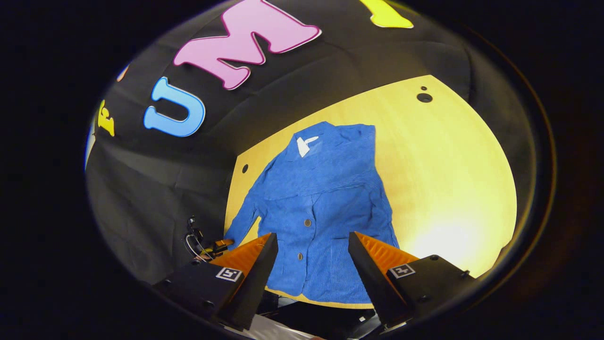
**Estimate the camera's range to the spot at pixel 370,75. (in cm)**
37.4cm

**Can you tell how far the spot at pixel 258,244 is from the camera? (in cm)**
11.6cm

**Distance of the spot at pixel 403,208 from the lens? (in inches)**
10.6in

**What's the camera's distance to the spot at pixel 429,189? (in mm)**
242mm

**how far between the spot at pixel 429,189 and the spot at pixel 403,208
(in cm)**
7.8cm

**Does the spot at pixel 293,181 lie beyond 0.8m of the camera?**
nope

